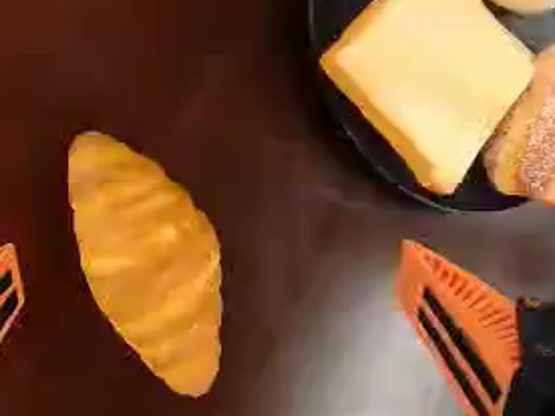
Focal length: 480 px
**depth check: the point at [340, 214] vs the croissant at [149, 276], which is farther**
It would be the point at [340, 214].

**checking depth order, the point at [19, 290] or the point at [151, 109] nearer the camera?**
The point at [19, 290] is closer.

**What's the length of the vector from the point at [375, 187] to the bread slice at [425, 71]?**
My estimate is 8.0 centimetres.

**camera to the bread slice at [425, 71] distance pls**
Estimated at 29.2 centimetres.

